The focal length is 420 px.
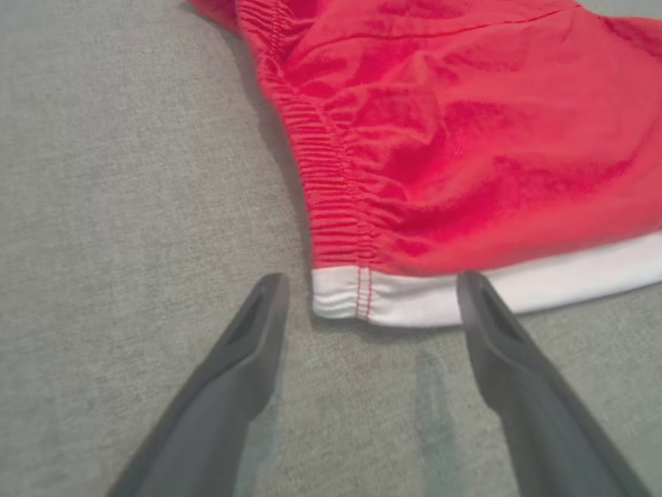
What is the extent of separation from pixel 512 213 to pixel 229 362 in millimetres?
115

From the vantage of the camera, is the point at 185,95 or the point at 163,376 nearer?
the point at 163,376

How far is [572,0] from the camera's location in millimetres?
282

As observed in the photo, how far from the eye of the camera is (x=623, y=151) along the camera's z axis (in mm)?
178

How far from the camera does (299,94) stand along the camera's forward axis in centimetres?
15.9

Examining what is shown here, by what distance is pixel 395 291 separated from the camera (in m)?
0.122

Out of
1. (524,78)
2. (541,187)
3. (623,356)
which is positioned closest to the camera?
(623,356)

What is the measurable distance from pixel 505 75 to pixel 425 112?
78 mm

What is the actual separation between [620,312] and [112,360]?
166 mm

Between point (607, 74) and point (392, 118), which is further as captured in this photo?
point (607, 74)

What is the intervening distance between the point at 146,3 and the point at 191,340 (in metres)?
0.183

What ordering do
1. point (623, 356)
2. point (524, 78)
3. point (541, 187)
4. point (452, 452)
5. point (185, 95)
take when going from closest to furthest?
point (452, 452), point (623, 356), point (541, 187), point (185, 95), point (524, 78)

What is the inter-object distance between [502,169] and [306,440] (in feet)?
0.376

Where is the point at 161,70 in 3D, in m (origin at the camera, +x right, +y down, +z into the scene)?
(-0.070, -0.074, 0.186)

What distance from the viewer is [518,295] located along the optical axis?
138 millimetres

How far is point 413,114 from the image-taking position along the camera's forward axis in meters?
0.152

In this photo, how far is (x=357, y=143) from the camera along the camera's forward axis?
0.456ft

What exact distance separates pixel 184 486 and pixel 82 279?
0.087 metres

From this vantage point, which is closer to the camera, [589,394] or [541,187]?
[589,394]

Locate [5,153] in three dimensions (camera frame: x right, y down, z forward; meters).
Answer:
(-0.110, -0.032, 0.153)

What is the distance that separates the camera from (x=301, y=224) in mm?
147

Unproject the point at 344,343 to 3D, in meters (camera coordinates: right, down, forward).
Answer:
(0.004, 0.028, 0.127)

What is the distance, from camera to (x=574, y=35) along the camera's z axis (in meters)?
0.235
